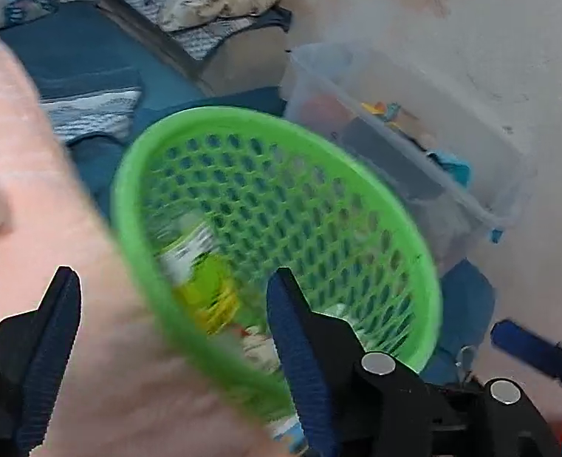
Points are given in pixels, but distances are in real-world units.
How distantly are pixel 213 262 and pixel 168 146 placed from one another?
0.353ft

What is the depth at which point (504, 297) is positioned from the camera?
0.927 meters

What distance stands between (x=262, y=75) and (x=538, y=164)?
2.151 ft

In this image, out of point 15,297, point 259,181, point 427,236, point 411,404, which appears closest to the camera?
point 411,404

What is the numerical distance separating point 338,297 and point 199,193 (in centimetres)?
17.5

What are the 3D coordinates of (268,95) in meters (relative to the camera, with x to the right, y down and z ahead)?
(-0.024, -0.315, 1.062)

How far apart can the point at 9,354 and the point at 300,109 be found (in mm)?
694

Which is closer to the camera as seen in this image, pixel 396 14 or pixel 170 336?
pixel 170 336

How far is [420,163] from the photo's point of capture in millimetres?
610

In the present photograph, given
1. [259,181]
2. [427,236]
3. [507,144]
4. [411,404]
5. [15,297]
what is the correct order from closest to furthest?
[411,404] < [15,297] < [259,181] < [427,236] < [507,144]

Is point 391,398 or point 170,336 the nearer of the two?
point 391,398

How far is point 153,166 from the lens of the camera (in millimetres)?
323

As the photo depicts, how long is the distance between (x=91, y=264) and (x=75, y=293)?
0.159 metres

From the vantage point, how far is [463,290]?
2.828 feet

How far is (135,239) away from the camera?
25.1 cm

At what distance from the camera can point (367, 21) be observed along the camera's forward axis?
0.909 m

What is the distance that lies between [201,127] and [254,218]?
137 mm

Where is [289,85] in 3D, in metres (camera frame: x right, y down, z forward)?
(0.029, -0.348, 1.088)

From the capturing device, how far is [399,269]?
405 millimetres

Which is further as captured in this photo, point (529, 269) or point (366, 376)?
point (529, 269)

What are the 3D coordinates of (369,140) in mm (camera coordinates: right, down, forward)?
(136, -126, 669)

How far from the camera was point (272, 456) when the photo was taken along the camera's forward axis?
22.4 centimetres

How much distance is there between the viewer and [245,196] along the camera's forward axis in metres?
0.457
